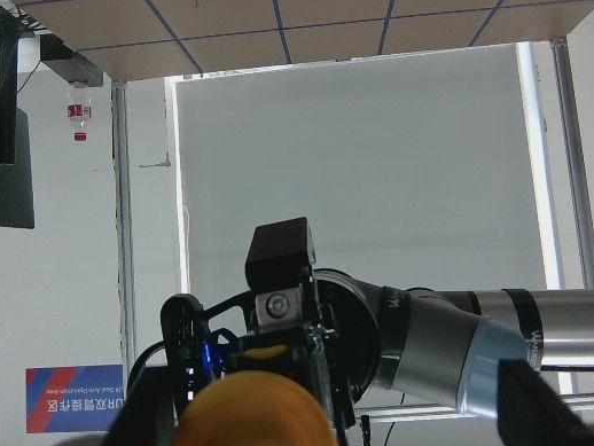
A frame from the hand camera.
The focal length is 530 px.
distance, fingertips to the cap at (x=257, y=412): 3.0 centimeters
